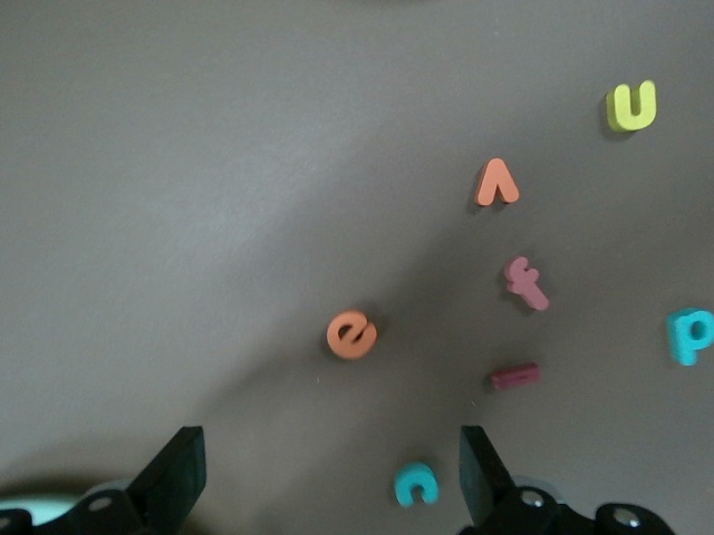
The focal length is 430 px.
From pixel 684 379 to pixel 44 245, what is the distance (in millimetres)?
372

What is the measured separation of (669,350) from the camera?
25.7cm

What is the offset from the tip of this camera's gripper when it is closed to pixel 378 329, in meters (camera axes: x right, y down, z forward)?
(0.021, -0.030, 0.078)

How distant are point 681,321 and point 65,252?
13.55 inches

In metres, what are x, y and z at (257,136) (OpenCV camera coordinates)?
(-0.054, -0.071, 0.224)

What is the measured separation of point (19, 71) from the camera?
0.212 m

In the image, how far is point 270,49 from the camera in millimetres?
219

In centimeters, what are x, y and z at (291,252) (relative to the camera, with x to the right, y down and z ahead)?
(-3.7, -1.1, 23.3)

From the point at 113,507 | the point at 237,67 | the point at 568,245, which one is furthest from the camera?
the point at 568,245

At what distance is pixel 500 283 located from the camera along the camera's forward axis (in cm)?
24.4

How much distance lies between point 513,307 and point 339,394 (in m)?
0.111

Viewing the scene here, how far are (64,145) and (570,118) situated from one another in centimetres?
26.7

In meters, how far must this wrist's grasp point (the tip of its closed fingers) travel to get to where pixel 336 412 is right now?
0.084

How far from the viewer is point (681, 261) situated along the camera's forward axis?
0.251m

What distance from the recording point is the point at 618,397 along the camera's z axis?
25.9cm

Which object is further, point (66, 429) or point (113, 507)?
point (66, 429)

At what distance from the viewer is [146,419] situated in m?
0.238

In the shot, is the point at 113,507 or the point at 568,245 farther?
the point at 568,245

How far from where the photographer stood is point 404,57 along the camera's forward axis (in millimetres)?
225

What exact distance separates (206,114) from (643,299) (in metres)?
0.265

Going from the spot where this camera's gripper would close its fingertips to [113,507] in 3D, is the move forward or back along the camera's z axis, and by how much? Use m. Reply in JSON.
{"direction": "back", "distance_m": 0.063}

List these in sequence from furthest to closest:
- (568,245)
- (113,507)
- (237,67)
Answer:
(568,245) > (237,67) > (113,507)

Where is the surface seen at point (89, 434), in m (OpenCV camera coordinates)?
(-0.149, 0.089, 0.236)

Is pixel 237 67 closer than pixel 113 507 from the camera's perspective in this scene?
No

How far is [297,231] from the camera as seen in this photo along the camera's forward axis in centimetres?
23.2

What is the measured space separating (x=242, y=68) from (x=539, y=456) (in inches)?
10.89

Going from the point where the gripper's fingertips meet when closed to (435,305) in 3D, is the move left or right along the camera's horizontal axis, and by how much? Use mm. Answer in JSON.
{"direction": "right", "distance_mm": 53}
